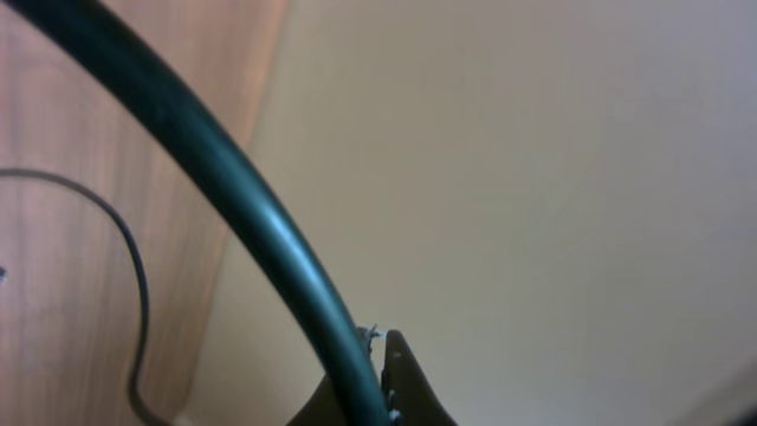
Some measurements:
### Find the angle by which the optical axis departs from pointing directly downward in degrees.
73 deg

